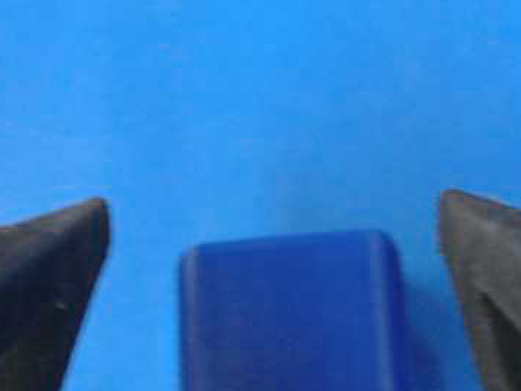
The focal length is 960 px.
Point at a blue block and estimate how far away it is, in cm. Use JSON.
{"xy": [294, 354], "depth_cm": 15.0}
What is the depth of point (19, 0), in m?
0.238
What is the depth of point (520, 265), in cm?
11.8
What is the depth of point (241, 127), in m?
0.218
